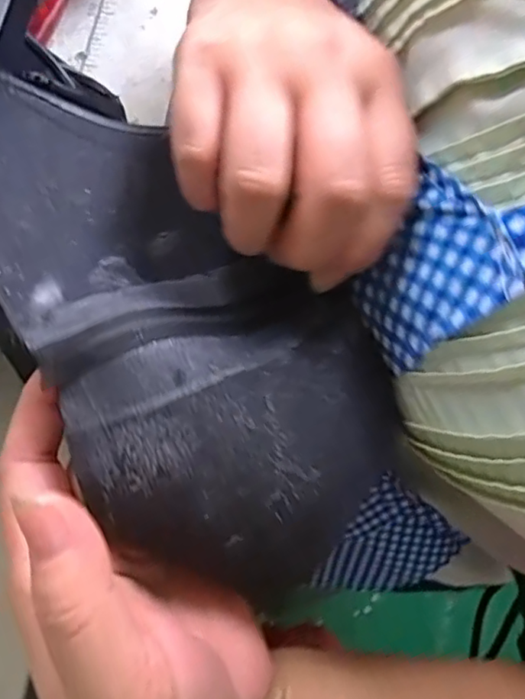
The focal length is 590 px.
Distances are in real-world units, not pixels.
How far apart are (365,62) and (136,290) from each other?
0.340 feet

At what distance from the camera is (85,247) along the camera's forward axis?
205mm

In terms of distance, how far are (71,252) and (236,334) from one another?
0.07 meters

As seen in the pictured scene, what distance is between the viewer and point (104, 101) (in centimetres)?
36.6

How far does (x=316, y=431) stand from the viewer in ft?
0.65

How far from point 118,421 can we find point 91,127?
0.12 m

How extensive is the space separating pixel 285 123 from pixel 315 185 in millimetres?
21

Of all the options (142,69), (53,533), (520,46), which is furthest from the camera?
(142,69)

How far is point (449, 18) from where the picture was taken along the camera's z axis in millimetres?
176

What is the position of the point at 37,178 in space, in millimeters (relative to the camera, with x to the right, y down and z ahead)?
(-82, -63, 204)

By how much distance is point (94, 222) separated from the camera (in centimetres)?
21.1

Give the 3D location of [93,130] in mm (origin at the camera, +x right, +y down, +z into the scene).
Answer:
(-68, -88, 223)

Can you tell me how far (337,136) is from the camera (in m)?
0.17

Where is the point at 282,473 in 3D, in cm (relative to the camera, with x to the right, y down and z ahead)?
(0.5, 3.7, 18.9)

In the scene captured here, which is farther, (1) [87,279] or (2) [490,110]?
(1) [87,279]

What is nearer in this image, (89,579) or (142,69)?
(89,579)

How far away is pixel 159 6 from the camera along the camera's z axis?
0.42m

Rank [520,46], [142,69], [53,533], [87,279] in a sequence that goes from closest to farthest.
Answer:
[53,533]
[520,46]
[87,279]
[142,69]

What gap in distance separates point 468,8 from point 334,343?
0.374 ft

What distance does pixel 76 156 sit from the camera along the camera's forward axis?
215 mm

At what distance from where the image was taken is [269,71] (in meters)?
0.17

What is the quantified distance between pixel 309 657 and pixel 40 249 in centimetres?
17.3

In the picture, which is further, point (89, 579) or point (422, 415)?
point (422, 415)
